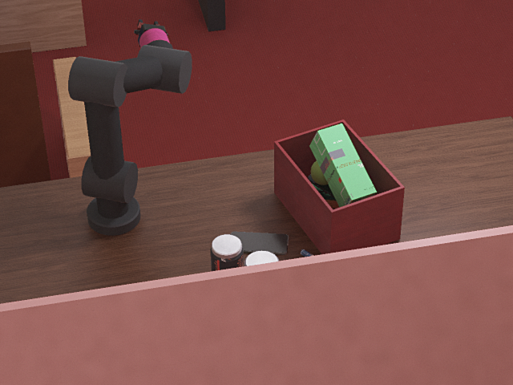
[request] the depth at the box at pixel <341, 165>? (Unit: meters) Use a full sentence.
[reply] In camera coordinates, the box at pixel <341, 165> has a depth of 3.07 meters.
[request] the depth at the phone at pixel <263, 242>? (Unit: meters) Use a full sentence.
[reply] In camera coordinates, the phone at pixel <263, 242> has a depth of 3.17 meters.
[request] the depth at the spot at pixel <140, 61>? (Unit: meters) Use a full sentence.
[reply] In camera coordinates, the spot at pixel <140, 61> has a depth of 3.02 meters.
[request] the depth at the spot at pixel <305, 208>? (Unit: meters) Use a full sentence.
[reply] In camera coordinates, the spot at pixel <305, 208> has a depth of 3.16 meters.
[request] the depth at the spot at pixel <199, 235>? (Unit: meters) Use a full sentence.
[reply] In camera coordinates, the spot at pixel <199, 235> has a depth of 3.21 meters.
[request] the depth at the spot at pixel <312, 1>? (Unit: meters) Use a full sentence.
[reply] In camera coordinates, the spot at pixel <312, 1> has a depth of 5.42 meters.
[request] What's nearer the camera in this picture, the spot at pixel <277, 6> or the spot at pixel <65, 190>? Use a full sentence.
[reply] Of the spot at pixel <277, 6> and the spot at pixel <65, 190>, nearest the camera position is the spot at pixel <65, 190>.
[request] So how far away from us is the spot at pixel <311, 236> in this picture? (Unit: meters) Use a full sentence.
[reply] From the viewpoint of this photo, the spot at pixel <311, 236> is 3.18 meters away.
